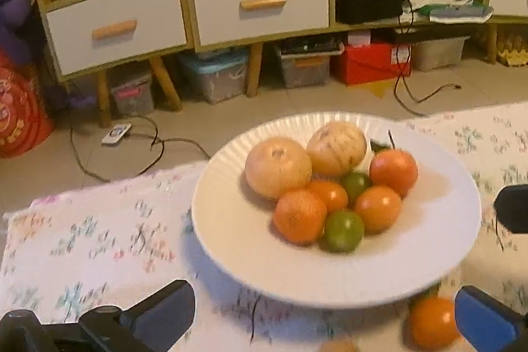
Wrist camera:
3D dist the round tan fruit seen at (338, 146) to the plate seen at (435, 232): 100 mm.
width of the large orange-yellow fruit seen at (278, 165) in scene: 50 mm.
gripper opening for the round tan fruit seen at (338, 146): 50 mm.
